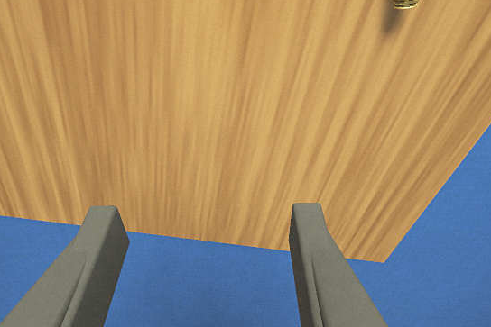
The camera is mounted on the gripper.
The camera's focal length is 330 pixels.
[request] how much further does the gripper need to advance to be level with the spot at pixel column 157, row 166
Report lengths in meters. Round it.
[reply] 0.10 meters
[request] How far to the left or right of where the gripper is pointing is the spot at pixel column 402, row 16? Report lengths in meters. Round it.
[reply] Right by 0.08 meters
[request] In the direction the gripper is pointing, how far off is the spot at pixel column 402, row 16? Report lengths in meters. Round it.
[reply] 0.10 meters
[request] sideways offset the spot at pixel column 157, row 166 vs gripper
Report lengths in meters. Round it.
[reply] Left by 0.04 meters
